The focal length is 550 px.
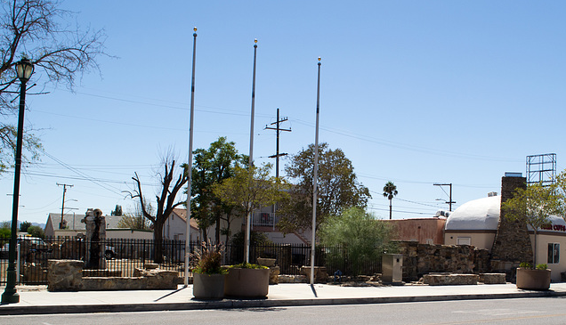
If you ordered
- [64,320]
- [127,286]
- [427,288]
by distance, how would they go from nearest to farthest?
[64,320]
[127,286]
[427,288]

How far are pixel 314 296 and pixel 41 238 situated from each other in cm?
917

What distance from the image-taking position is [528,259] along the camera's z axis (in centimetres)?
3162

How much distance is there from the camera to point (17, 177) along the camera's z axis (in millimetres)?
13133

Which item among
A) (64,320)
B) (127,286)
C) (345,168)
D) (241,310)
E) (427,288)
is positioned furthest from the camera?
(345,168)

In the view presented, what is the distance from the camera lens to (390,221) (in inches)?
1562

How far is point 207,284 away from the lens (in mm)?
14617

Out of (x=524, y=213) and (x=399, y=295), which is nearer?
(x=399, y=295)

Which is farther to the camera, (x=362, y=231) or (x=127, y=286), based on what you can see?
(x=362, y=231)

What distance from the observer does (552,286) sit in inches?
1069

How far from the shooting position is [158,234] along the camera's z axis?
37437 mm

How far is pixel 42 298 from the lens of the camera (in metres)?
13.6

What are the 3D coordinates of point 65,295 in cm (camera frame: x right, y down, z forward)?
(-572, 349, 1458)

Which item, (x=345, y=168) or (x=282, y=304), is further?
(x=345, y=168)

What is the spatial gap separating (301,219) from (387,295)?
1835 cm

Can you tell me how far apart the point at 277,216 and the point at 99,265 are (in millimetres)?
19708

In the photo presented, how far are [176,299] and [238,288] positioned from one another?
5.93 ft

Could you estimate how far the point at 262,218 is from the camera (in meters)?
42.9

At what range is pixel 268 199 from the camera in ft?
58.1

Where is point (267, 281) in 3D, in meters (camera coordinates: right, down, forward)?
(-0.44, 3.36, 15.62)

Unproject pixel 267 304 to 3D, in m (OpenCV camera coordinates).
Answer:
(-0.42, 3.82, 14.87)

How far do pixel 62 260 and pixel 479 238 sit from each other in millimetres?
24939

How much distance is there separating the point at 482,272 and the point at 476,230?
110 inches
